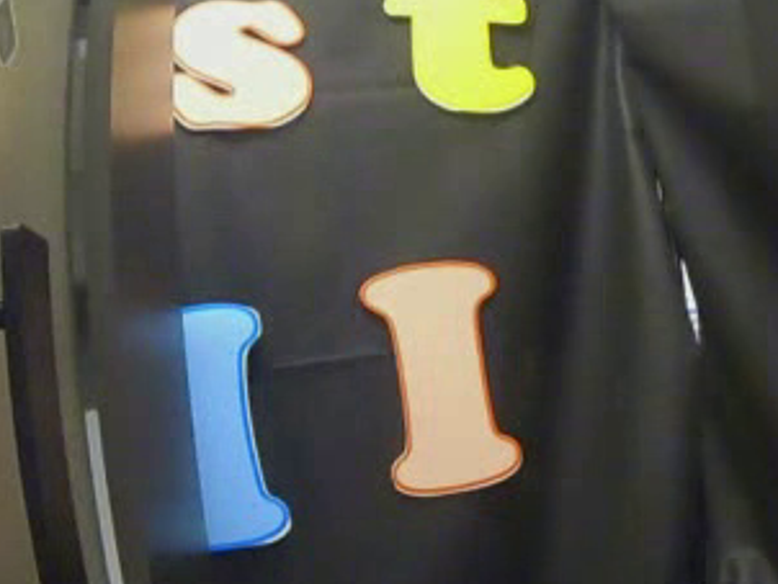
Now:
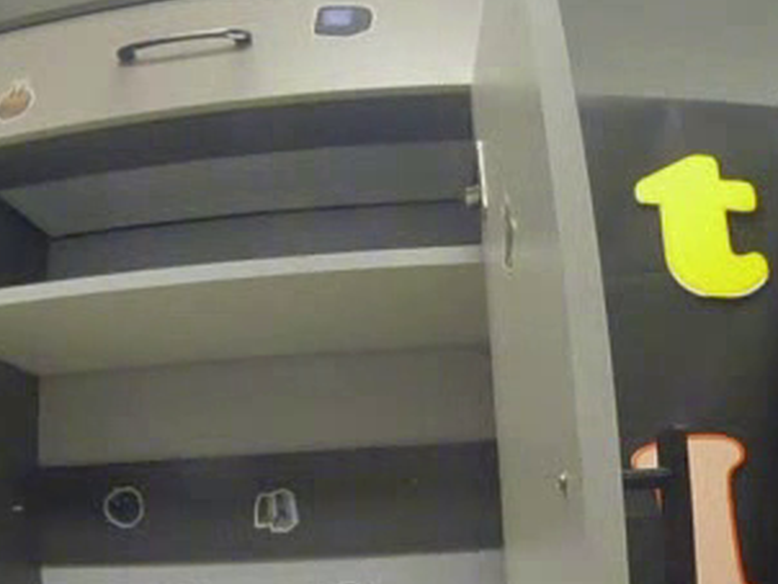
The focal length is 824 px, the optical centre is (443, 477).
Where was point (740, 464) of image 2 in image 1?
[490, 297]
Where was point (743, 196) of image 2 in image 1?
[510, 9]
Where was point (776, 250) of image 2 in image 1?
[547, 66]
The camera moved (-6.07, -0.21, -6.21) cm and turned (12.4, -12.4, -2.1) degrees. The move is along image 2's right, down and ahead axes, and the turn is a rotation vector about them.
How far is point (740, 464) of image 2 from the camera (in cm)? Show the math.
In image 1: (490, 297)
Lens distortion: too large to triangulate
Depth by eye ~ 44.3 cm
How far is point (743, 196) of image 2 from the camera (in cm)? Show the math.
In image 1: (510, 9)
Lens distortion: too large to triangulate
Depth by eye ~ 46.5 cm
